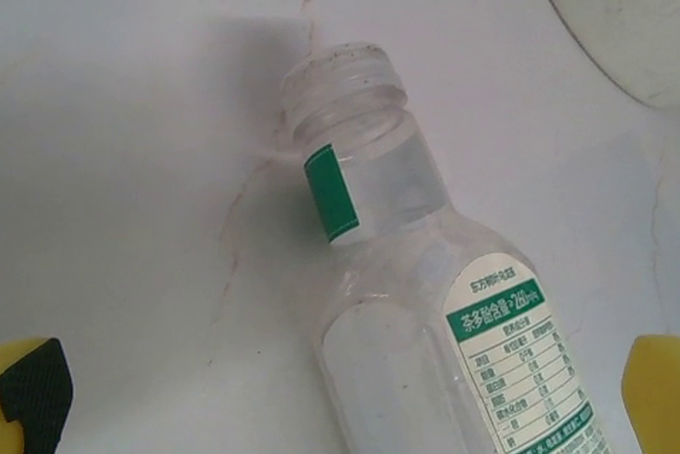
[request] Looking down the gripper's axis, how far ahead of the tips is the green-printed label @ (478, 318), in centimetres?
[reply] About 4.2 cm.
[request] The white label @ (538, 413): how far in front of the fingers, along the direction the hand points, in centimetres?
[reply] 2.8 cm or so.
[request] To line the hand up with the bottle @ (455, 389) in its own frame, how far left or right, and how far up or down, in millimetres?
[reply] To center the bottle @ (455, 389) on the tool axis, the gripper moves 28 mm to the right and 39 mm down.
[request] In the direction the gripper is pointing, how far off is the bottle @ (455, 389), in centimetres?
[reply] 2.9 cm in the pointing direction.
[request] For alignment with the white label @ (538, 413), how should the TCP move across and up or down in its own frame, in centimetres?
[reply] To center the white label @ (538, 413) on the tool axis, the gripper moves 4.9 cm to the right and 4.5 cm down.
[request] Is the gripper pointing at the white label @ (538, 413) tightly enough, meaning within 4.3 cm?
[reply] no
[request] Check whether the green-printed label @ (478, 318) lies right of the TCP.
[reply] yes
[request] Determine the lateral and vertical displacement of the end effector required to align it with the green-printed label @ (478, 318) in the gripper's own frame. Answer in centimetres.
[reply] It's 3.5 cm to the right and 2.7 cm down.
